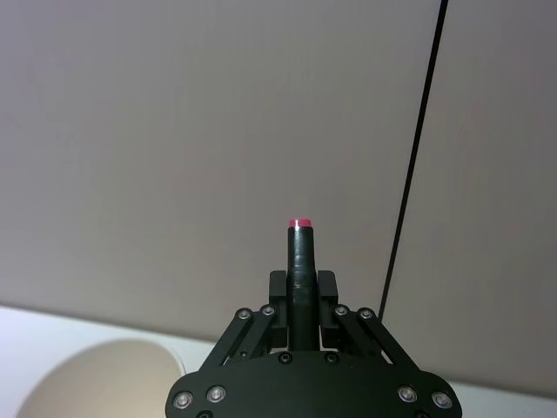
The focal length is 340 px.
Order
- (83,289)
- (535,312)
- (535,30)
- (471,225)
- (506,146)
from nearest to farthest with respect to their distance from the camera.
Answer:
(535,30), (506,146), (471,225), (535,312), (83,289)

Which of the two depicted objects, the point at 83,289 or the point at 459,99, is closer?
the point at 459,99

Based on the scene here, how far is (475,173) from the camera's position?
0.245 meters

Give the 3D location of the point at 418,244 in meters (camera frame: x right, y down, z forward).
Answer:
(0.113, 0.029, 0.278)

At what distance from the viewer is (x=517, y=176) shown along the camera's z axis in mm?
241

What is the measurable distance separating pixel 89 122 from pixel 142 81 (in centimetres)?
6.4

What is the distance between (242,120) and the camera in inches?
10.23

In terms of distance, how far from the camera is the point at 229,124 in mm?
263

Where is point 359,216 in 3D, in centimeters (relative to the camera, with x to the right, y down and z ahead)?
(6.4, 0.6, 27.7)

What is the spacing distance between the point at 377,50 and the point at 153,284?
0.967 feet

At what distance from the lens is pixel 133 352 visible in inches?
8.89

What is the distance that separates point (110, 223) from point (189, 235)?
0.080 meters

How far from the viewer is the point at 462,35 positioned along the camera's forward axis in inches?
8.24

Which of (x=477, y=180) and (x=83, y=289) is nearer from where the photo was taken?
(x=477, y=180)

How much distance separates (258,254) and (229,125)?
11.8 cm

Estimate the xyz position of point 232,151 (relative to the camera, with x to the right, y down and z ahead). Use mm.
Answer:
(-37, -46, 272)

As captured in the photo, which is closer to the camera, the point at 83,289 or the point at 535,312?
the point at 535,312

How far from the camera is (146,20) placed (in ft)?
0.787

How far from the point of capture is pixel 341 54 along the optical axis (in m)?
0.227

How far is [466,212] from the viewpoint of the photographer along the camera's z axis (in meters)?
0.259

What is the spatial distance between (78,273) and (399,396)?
36.3 cm

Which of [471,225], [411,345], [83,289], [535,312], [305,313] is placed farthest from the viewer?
[83,289]

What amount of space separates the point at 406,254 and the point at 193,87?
0.708ft
